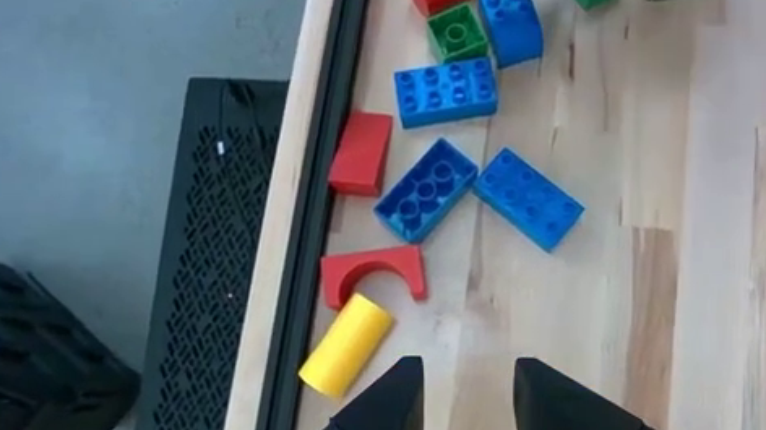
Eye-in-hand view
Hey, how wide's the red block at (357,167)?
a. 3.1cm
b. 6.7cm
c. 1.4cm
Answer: a. 3.1cm
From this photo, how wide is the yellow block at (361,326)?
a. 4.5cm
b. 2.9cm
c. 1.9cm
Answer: b. 2.9cm
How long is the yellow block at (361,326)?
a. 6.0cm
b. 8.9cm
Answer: a. 6.0cm
